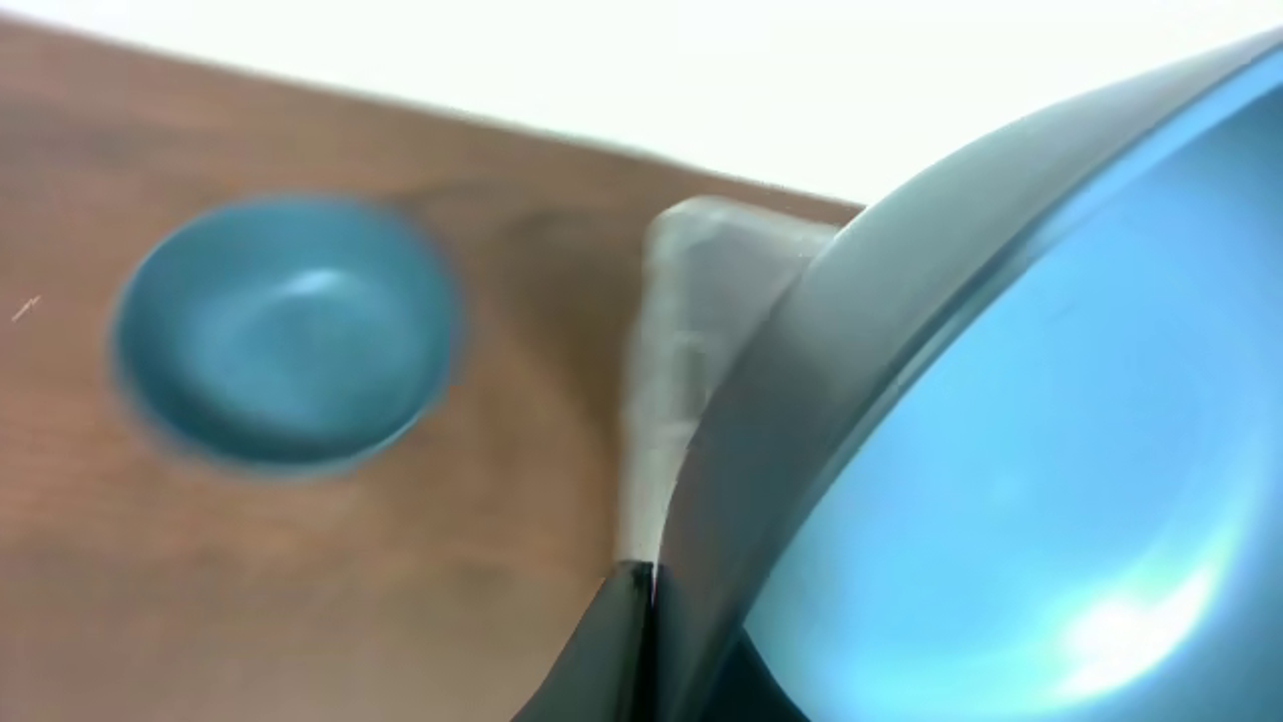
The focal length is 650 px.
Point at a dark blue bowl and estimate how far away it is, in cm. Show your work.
Pixel: (283, 343)
Opposite edges: (255, 465), (316, 197)
Apparent size = sqrt((316 - 255)**2 + (465 - 197)**2) = 275 px
Actual size ~ 15.9 cm
Distance from the camera = focal length * actual size / apparent size = 650 * 15.9 / 275 = 37.6 cm
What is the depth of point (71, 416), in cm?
35.6
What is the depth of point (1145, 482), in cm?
12.9
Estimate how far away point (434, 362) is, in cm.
39.3
